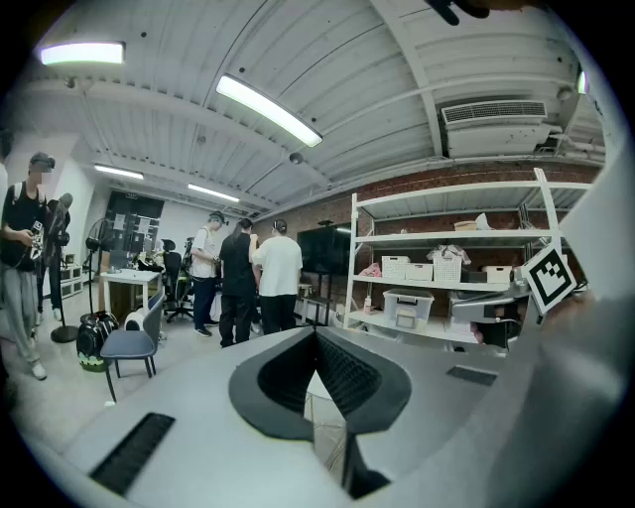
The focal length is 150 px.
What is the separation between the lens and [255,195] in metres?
3.87

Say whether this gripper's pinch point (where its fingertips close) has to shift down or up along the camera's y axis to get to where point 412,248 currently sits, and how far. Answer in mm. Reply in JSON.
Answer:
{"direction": "up", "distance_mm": 167}

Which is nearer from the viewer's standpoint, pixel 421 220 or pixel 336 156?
pixel 421 220

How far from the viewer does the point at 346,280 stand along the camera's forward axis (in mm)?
2415

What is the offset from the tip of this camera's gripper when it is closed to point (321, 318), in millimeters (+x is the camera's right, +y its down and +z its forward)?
(124, 1044, 2435)

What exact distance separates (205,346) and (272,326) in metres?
0.93

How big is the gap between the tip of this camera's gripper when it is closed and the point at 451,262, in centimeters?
150.1

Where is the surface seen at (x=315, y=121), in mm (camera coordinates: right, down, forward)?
(6, -1748, 1533)

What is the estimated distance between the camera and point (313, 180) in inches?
104.86

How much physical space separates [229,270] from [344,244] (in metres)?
1.43

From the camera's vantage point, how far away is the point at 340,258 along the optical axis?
199.4cm

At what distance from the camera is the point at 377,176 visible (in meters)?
2.07

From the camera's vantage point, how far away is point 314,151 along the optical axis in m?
2.12

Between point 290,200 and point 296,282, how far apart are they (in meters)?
3.03

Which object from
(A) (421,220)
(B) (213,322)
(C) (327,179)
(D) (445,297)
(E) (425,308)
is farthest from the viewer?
(C) (327,179)

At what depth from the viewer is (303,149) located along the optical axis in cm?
209.1

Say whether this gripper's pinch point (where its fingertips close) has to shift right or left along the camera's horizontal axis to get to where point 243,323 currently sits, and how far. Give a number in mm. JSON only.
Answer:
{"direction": "left", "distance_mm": 763}

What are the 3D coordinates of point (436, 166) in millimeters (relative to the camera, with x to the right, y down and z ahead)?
(1650, -1243, 1516)

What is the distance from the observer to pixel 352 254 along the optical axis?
1.64 m

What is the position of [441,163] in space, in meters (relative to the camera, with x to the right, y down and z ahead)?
(1.666, -1.244, 1.429)

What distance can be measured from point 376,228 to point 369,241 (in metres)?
0.70

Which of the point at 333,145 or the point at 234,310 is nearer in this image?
the point at 234,310

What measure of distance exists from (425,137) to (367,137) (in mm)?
809

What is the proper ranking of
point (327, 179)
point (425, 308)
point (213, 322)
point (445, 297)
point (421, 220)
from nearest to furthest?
point (425, 308) → point (445, 297) → point (421, 220) → point (213, 322) → point (327, 179)

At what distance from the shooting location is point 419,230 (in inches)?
67.58

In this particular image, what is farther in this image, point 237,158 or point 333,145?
point 237,158

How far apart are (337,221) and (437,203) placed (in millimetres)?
1619
